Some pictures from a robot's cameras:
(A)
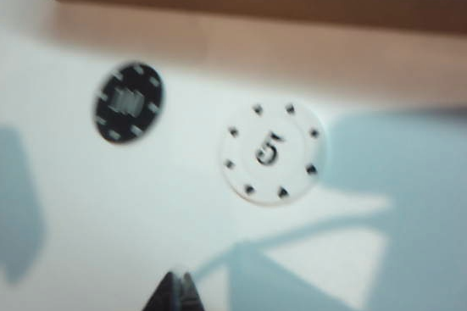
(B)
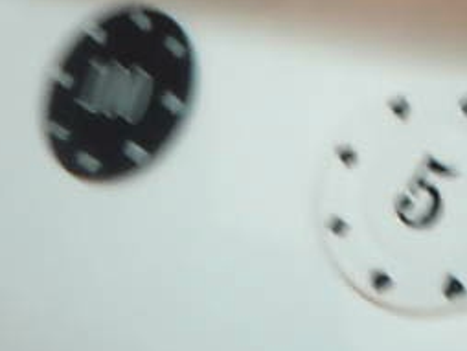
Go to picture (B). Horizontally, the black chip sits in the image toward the left.
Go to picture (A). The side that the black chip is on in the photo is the left.
